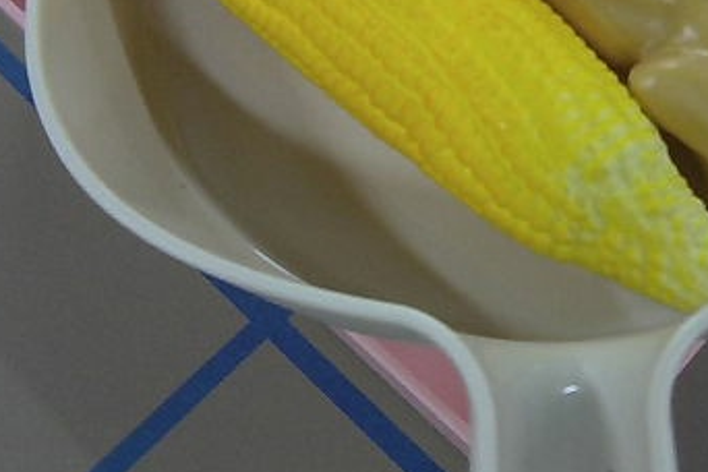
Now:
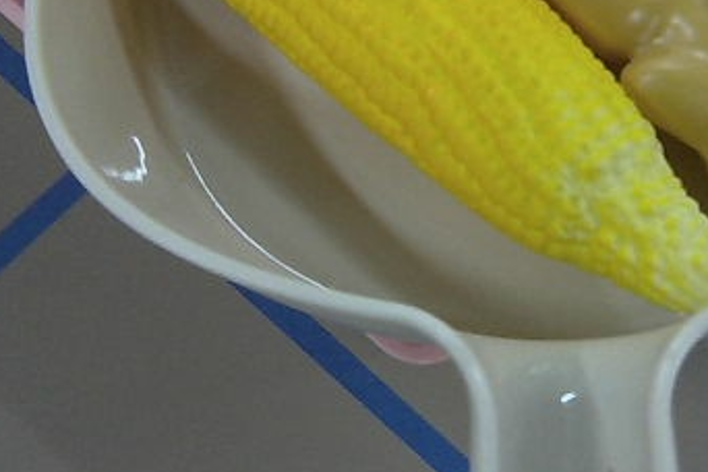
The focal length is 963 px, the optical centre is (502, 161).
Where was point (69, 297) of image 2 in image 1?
[231, 449]
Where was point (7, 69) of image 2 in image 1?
hidden
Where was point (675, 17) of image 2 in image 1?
moved
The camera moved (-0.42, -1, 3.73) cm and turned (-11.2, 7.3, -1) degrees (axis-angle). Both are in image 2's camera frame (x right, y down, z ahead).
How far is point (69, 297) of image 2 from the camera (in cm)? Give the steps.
Match in image 1: (231, 449)
Lens distortion: small
Without the rotation = (231, 449) rotated by (11.2, -7.3, 1) degrees = (103, 255)
Disparity in y = 255 - 297 = -42 px
Pixels from centre = 255 - 161 = 94 px
Depth = (focal length × move down - pixels from centre × move ahead) / disparity = (963 × (-1) - 94 × 3.73) / (-42) = (-963 - 350.62) / (-42) = -1313.62 / (-42) = 31.3 cm
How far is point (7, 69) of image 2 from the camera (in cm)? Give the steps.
Match in image 1: hidden, so can't triangulate
Depth by eye ≈ 33.6 cm
